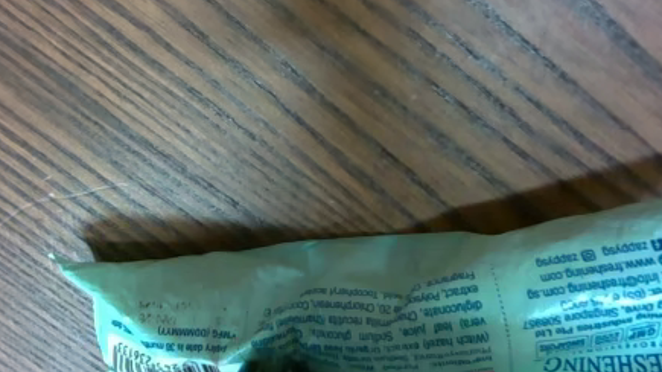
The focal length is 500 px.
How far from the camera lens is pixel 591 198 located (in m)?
0.099

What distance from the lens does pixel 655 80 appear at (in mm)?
93

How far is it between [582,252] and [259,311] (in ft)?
0.185

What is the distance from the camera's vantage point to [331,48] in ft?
0.301

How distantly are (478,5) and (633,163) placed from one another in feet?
0.134

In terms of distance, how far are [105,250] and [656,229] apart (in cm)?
10.4

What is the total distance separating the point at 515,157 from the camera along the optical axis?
97 millimetres

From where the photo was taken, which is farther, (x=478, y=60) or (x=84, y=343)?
(x=84, y=343)

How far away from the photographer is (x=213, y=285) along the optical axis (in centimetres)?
9.6

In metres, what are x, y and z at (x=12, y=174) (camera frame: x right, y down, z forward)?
(-0.070, -0.003, 0.101)

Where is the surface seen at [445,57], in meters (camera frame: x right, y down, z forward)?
(0.020, -0.023, 0.092)

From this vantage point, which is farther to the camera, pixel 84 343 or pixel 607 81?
pixel 84 343

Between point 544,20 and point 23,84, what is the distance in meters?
0.099

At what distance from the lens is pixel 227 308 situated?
0.308 feet

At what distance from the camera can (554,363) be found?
86 millimetres

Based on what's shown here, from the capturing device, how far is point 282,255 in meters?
0.101

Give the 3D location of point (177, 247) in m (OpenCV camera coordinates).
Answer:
(-0.034, 0.014, 0.105)

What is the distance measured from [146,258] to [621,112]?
0.098m

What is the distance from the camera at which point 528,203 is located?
10.0 cm

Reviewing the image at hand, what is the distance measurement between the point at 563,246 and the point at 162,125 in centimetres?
7.6
